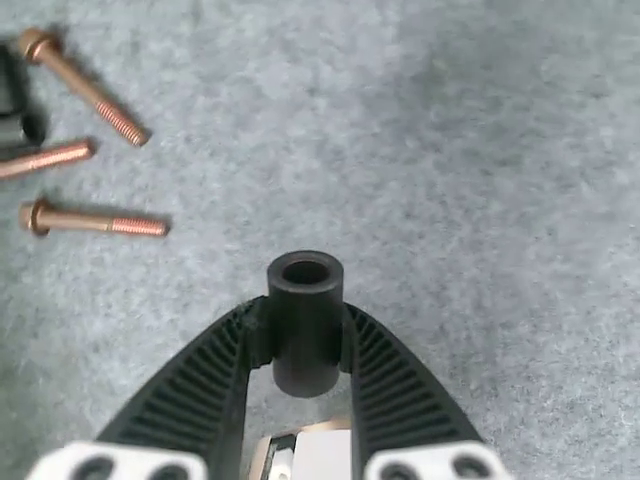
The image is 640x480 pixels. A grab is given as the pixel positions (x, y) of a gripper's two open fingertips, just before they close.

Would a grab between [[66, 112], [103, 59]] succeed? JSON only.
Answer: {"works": true}

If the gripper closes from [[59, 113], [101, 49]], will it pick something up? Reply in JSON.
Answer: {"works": true}

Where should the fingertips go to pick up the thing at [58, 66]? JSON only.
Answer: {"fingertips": [[72, 115], [105, 62]]}

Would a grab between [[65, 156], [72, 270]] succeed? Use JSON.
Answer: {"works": false, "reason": "blocked"}

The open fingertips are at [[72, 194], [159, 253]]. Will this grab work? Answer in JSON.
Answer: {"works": false, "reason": "slips"}

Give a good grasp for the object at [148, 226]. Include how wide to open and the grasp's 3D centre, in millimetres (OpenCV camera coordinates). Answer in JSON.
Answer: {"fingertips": [[98, 193], [101, 252]], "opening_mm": 32, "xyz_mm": [-125, -9, 247]}

